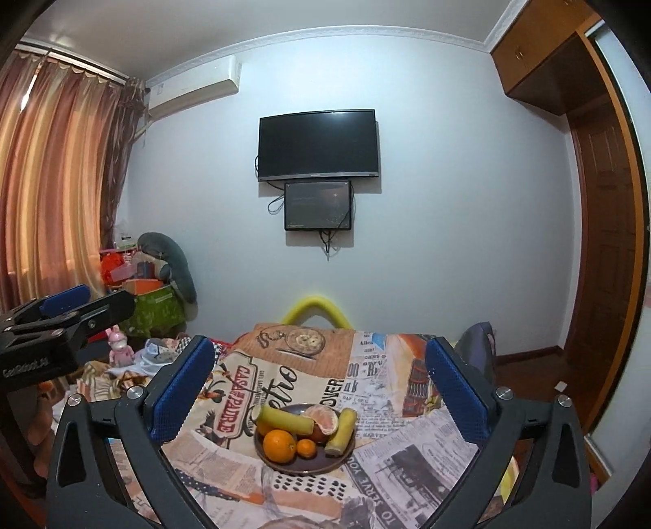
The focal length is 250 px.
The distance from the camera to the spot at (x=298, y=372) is 66.6 centimetres.
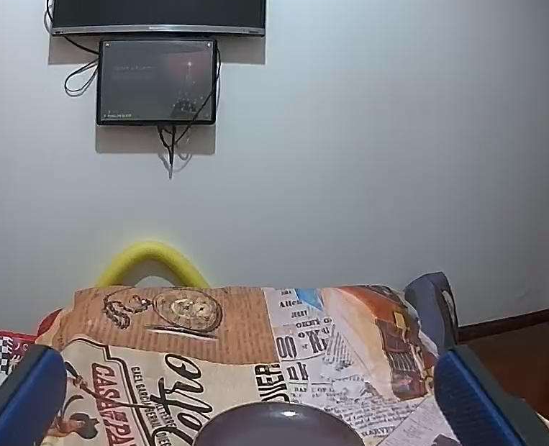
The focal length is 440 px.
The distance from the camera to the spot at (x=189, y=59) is 135.4 centimetres.
